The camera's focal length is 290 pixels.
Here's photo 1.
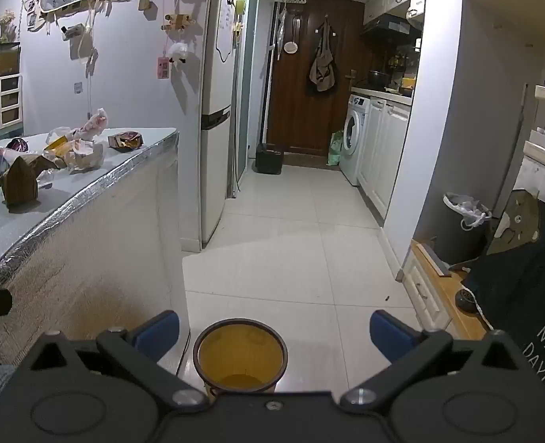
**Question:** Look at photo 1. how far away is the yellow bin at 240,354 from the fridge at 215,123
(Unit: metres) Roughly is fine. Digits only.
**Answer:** 1.0

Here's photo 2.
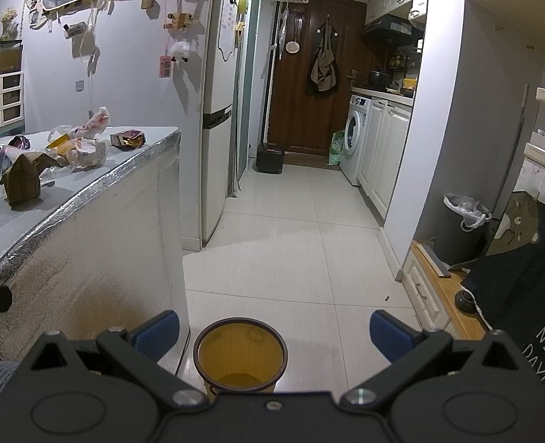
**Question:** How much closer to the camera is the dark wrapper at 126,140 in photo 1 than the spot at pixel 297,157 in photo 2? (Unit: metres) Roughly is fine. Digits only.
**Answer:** 2.7

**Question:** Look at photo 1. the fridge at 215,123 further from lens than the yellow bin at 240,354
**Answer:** yes

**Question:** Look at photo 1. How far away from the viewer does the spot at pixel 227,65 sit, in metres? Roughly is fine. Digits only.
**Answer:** 1.4

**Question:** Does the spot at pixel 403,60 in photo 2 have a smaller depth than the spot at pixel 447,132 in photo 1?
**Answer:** no

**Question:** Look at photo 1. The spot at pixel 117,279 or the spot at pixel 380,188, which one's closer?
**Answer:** spot at pixel 117,279

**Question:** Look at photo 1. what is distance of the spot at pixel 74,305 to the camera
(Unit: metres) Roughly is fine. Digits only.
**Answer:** 0.3

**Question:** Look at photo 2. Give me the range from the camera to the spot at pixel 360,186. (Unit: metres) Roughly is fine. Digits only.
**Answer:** 2.7

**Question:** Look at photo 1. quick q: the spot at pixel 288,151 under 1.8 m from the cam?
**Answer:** no

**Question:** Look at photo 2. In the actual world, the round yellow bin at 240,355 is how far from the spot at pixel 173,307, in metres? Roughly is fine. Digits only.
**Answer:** 0.3

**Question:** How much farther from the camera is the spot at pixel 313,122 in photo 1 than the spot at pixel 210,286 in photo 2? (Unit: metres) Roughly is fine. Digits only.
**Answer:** 1.9

